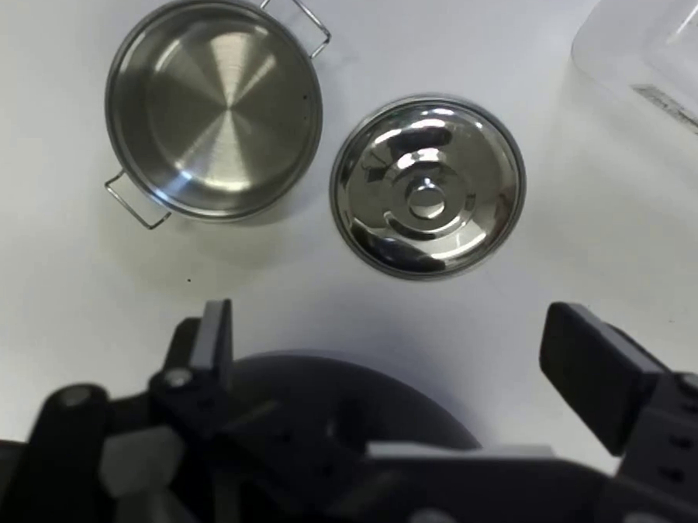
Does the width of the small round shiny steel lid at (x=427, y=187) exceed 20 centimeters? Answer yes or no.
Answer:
no
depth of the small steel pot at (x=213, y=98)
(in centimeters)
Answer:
29 centimeters
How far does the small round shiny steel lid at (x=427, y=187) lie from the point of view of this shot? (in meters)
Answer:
0.28 meters
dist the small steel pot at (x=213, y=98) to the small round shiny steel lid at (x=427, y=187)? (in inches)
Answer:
5 inches
